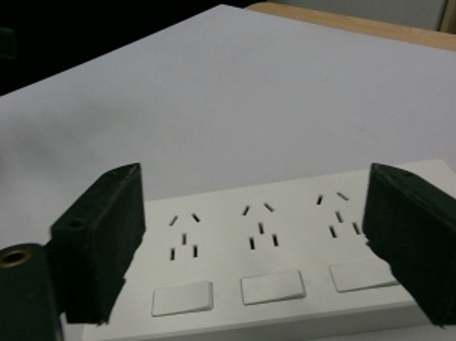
- If a line-scan sensor read this frame column by column starting from the left edge, which would it capture first, the switch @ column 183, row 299 or the power strip?
- the switch
- If you edit the photo so the switch and the power strip trade places, would the power strip then be on the left or right of the switch?
- left
